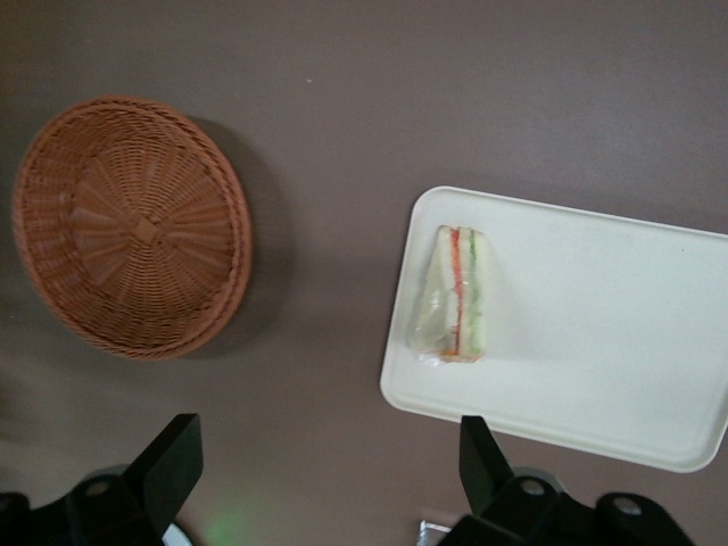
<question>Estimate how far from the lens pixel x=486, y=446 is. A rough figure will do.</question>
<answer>roughly 0.12 metres</answer>
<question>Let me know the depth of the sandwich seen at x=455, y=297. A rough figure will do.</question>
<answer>roughly 0.49 metres</answer>
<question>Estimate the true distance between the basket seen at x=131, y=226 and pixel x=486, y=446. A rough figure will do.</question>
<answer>roughly 0.53 metres</answer>
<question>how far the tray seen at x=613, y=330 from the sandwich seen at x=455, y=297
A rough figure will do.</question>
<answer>roughly 0.17 metres</answer>
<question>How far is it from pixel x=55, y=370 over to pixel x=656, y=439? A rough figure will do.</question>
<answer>roughly 0.77 metres</answer>
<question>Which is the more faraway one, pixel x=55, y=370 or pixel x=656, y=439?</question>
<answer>pixel x=55, y=370</answer>
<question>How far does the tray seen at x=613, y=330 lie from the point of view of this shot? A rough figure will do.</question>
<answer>roughly 0.48 metres</answer>
